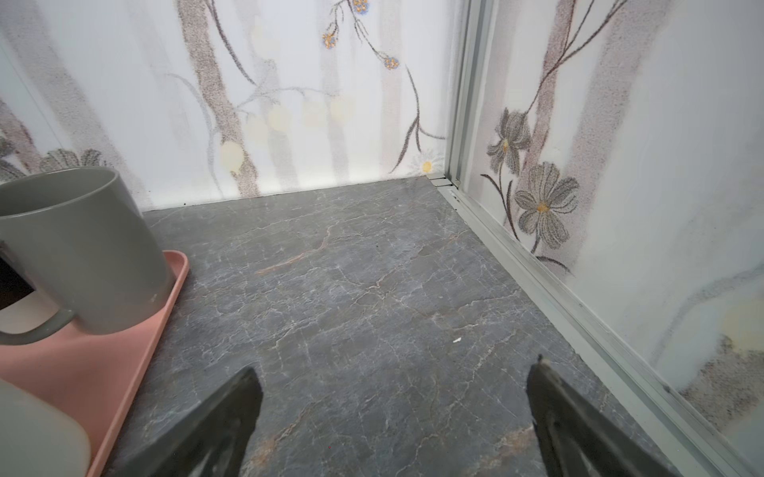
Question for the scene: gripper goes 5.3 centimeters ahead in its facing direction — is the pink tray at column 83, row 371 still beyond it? Yes.
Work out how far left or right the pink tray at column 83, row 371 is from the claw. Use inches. Something like 9.3 inches to the left.
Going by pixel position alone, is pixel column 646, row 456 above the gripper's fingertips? No.
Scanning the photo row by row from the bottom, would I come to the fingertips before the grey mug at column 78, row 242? Yes.
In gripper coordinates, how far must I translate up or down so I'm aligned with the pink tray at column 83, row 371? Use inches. Go 3.9 inches down.
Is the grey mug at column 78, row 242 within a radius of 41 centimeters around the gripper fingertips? Yes.
